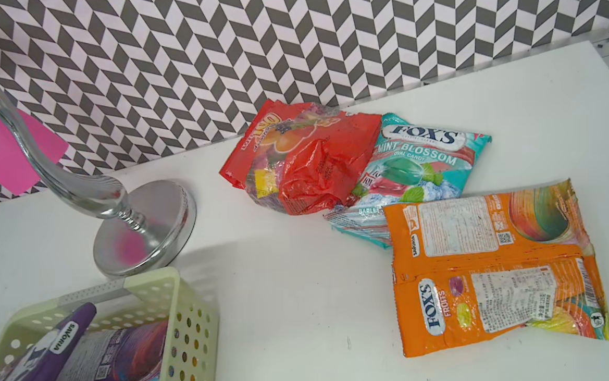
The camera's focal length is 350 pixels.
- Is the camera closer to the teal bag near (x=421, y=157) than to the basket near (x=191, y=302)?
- No.
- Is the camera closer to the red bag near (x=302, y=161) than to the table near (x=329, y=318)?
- No.
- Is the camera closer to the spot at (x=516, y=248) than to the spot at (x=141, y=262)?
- Yes.
